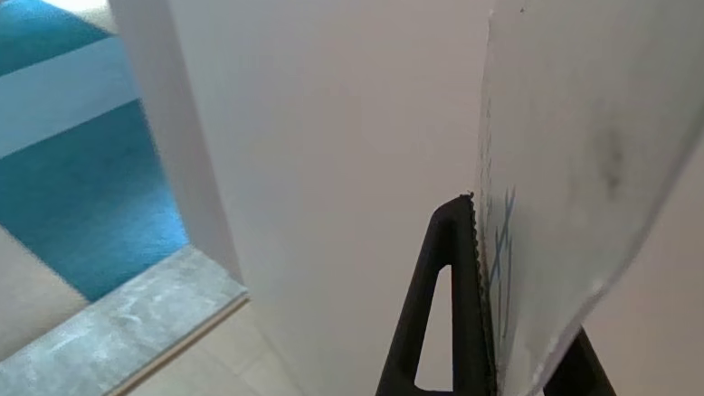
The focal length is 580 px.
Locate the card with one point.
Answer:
[590,102]

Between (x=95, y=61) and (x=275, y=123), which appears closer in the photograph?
(x=275, y=123)

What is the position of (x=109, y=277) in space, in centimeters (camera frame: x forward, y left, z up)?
(147.8, 58.3, -19.7)

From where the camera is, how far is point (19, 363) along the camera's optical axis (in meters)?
1.272

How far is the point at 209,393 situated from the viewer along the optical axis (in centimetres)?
114.1

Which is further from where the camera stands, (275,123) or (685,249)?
(275,123)

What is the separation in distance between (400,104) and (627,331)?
0.190 m

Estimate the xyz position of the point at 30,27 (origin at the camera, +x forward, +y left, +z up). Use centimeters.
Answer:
(273.9, 136.7, 72.4)

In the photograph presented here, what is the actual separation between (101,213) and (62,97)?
77.2cm

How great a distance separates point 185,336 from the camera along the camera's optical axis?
1.263m

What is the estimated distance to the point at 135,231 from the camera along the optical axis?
5.250ft

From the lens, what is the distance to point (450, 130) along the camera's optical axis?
1.107ft

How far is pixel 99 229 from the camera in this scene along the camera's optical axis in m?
1.628

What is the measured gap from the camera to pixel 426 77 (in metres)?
0.332

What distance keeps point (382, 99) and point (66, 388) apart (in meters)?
1.108

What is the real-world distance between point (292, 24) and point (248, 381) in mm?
859

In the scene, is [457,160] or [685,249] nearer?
[685,249]

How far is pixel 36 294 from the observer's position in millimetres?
1453
